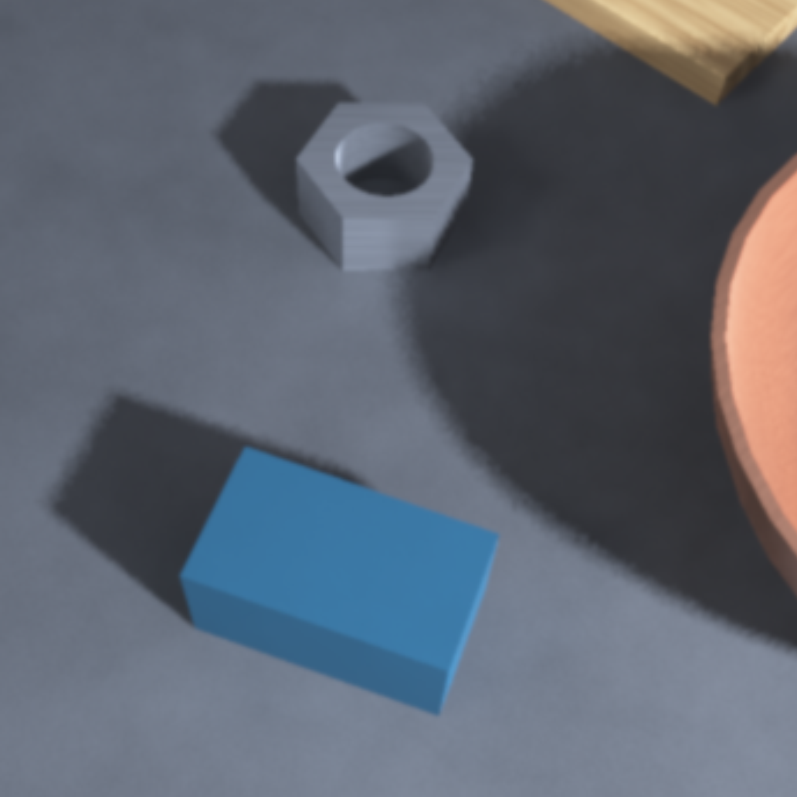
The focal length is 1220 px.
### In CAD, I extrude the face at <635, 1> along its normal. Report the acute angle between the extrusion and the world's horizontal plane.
About 90 deg.

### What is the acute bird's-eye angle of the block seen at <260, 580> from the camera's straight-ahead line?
About 73 deg.

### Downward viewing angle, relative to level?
About 57 deg.

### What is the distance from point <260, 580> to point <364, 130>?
About 13 centimetres.

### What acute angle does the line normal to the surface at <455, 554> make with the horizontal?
About 90 deg.

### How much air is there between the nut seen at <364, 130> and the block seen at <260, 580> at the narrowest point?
About 7 centimetres.

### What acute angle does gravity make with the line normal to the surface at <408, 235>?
About 90 deg.

